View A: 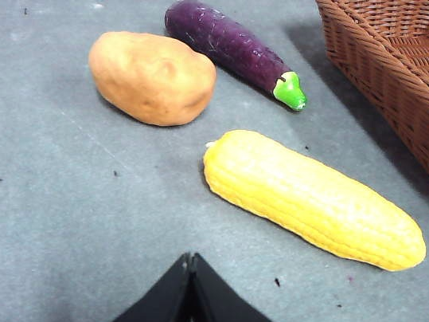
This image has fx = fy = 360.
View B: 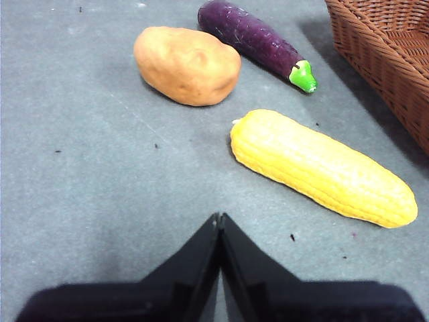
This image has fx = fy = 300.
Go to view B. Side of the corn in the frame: right.
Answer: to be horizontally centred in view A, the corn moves left.
